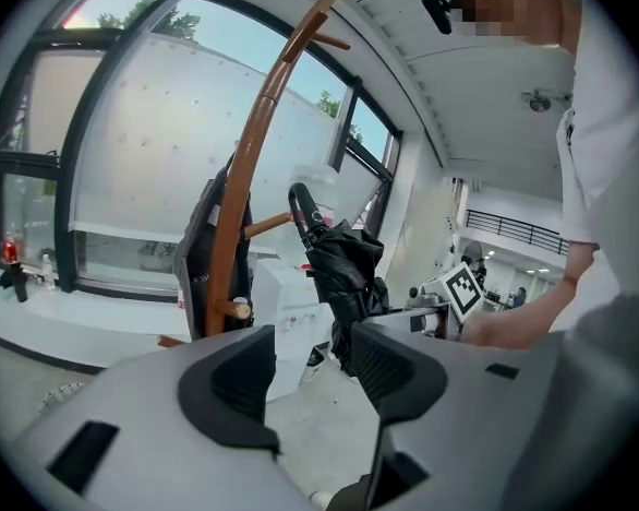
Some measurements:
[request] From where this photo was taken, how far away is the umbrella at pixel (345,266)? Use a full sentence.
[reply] In this image, the depth of the umbrella at pixel (345,266) is roughly 8.1 inches.
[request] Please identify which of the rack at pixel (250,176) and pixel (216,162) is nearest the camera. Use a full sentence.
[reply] Depth-wise, of the rack at pixel (250,176) and pixel (216,162), the nearer is the rack at pixel (250,176).
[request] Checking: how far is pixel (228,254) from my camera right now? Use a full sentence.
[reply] Pixel (228,254) appears at a camera distance of 8.3 inches.
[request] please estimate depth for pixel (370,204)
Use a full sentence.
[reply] The camera's distance to pixel (370,204) comes out to 74.2 inches.
